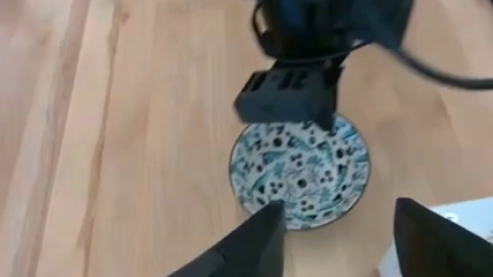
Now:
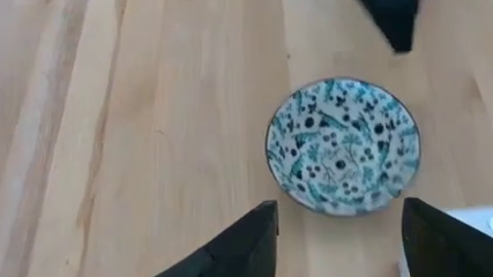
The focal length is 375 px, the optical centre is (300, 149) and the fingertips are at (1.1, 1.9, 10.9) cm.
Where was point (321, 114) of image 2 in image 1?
[289, 136]
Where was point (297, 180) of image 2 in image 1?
[258, 194]
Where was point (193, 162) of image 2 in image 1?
[183, 183]
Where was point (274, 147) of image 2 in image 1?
[238, 162]
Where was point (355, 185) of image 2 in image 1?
[312, 203]
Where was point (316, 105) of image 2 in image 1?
[285, 127]
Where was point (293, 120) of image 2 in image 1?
[262, 139]
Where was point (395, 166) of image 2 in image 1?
[348, 189]
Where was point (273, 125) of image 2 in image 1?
[239, 142]
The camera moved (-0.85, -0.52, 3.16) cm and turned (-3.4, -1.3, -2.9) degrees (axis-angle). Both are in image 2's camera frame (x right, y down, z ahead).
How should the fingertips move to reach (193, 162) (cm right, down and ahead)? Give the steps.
Match in image 1: (183, 183)
Lens distortion: small
Without the rotation = (183, 183) rotated by (3.4, 1.3, 2.9) degrees = (192, 155)
Disparity in y = 155 − 162 = -7 px, too small to triangulate
Estimated depth ≈ 34.6 cm
Right of the camera = (x − centre x) × depth / focal length = (193 − 300) × 34.6 / 375 = -9.9 cm
Down from the camera = (y − centre y) × depth / focal length = (162 − 149) × 34.6 / 375 = 1.2 cm
Offset = (right, down, depth) − fingertips = (-9.9, 1.2, 34.6) − (1.1, 1.9, 10.9) = (-11.0, -0.7, 23.7) cm
Between the fingers? no
